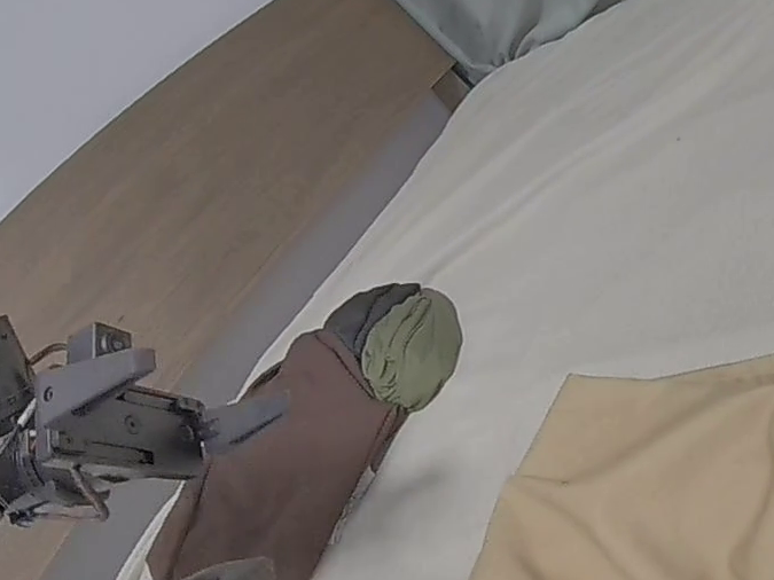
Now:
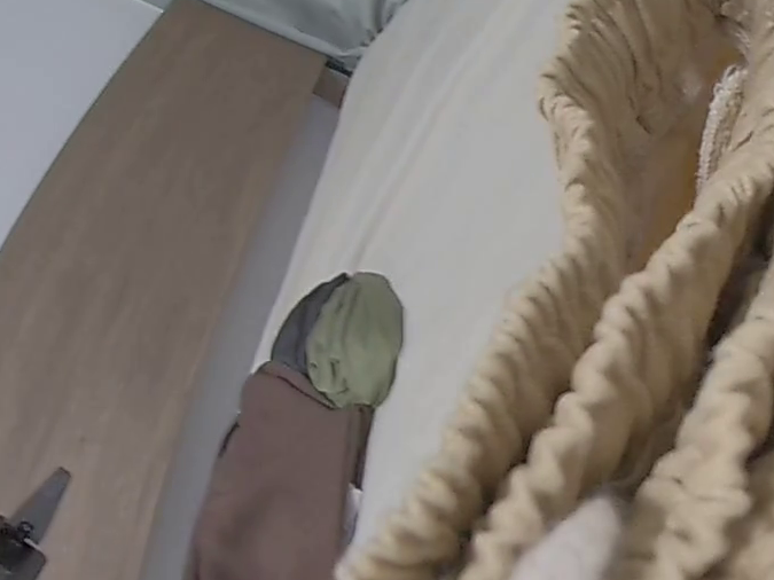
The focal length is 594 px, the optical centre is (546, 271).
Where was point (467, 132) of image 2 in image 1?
[566, 217]
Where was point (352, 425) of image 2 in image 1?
[386, 419]
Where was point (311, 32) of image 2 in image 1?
[450, 35]
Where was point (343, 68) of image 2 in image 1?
[466, 77]
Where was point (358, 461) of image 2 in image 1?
[381, 449]
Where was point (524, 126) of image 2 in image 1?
[628, 239]
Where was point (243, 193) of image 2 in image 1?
[339, 158]
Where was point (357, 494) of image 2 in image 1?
[370, 475]
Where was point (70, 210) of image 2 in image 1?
[184, 113]
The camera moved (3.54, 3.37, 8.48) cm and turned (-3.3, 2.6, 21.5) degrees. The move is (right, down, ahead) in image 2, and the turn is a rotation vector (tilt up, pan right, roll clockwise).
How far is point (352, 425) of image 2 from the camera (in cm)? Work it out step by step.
Same point in image 1: (386, 419)
Lens distortion: too large to triangulate
Depth by eye ≈ 44.0 cm
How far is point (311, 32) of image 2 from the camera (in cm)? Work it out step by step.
Same point in image 1: (450, 35)
Lens distortion: too large to triangulate
Depth by eye ≈ 129.2 cm
